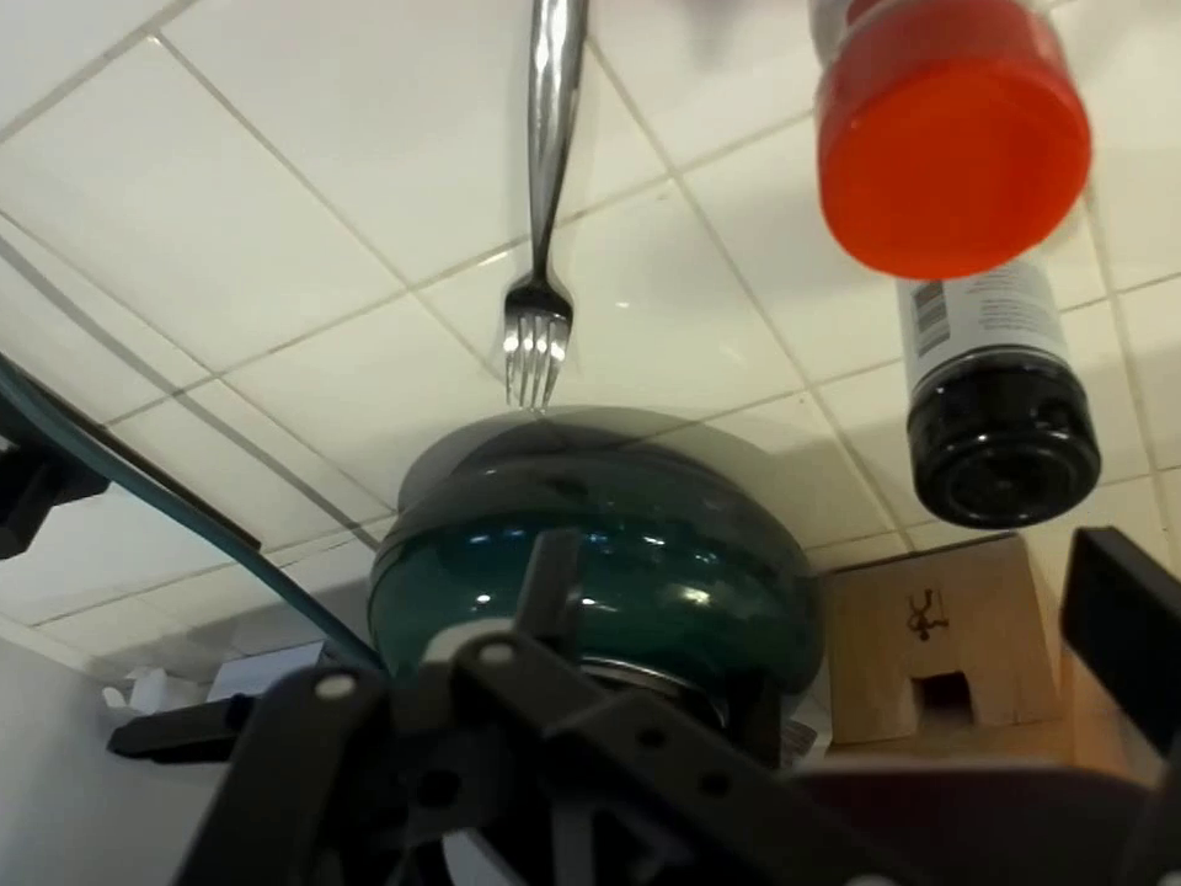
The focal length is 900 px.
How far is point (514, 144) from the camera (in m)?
0.28
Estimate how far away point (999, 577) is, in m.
0.41
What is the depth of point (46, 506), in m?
0.41
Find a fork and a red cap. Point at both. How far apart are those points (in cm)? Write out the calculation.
Fork: pixel (536, 309), depth ~ 32.3 cm
Red cap: pixel (952, 115), depth ~ 13.6 cm
Gap in the image plane ~ 8.8 cm
Depth gap = 32.3 - 13.6 = 18.7 cm
Total distance = sqrt(gap in the image plane**2 + depth gap**2) = sqrt(8.8**2 + 18.7**2) = 20.7 cm
